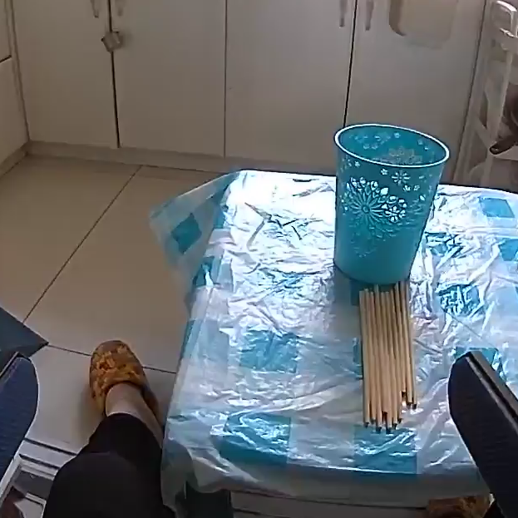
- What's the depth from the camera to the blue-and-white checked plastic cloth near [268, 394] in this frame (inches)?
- It's about 17.7 inches away.
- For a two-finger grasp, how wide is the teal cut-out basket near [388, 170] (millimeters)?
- Roughly 109 millimeters.
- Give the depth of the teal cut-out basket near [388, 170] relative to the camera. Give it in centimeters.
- Approximately 50.9 centimeters.
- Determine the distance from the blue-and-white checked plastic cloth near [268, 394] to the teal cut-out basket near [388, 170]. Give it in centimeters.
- The distance is about 25.3 centimeters.
